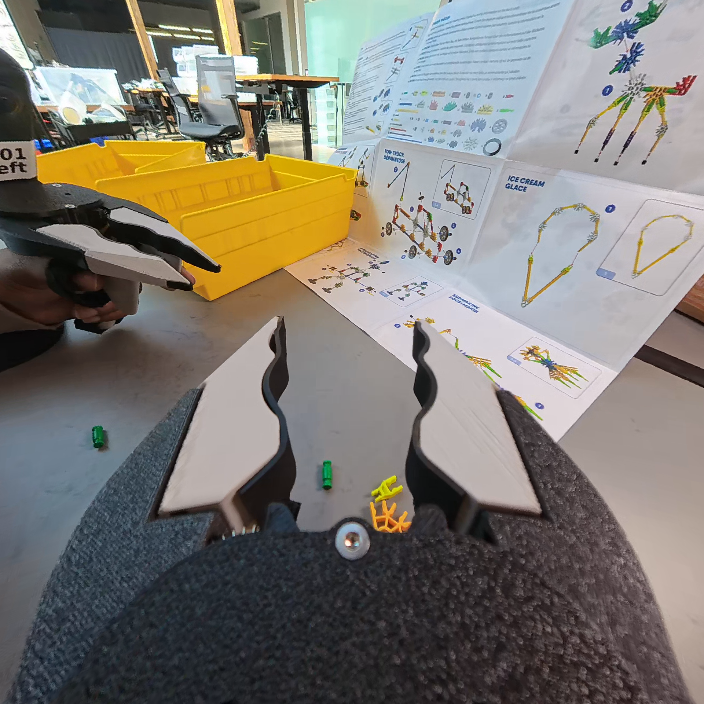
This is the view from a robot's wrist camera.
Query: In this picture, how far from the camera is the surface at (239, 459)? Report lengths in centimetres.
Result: 7.0
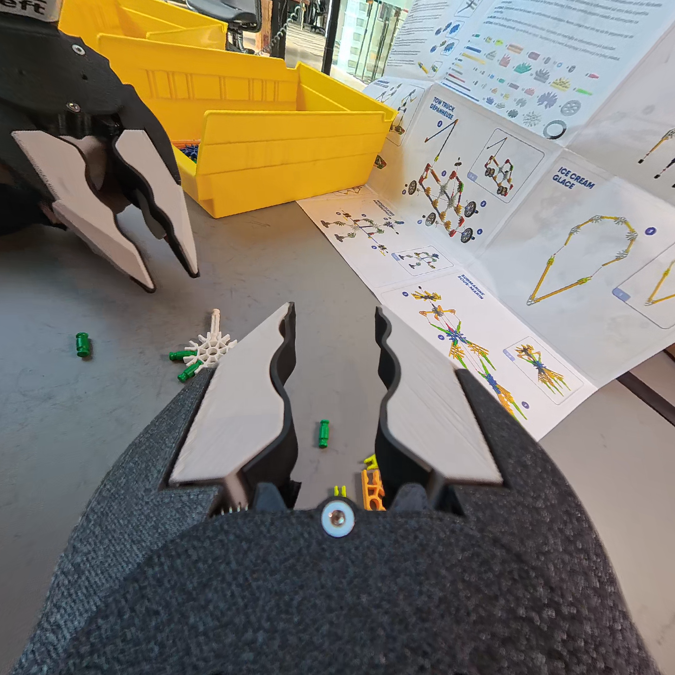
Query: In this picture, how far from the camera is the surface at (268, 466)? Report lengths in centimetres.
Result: 6.8
